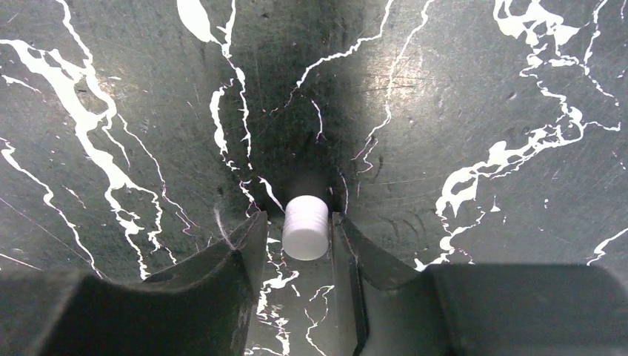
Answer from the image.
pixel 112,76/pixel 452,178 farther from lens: pixel 452,178
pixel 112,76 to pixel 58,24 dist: 2 cm
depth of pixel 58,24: 10 cm
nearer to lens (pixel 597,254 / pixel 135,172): pixel 135,172
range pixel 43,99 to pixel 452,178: 16 cm
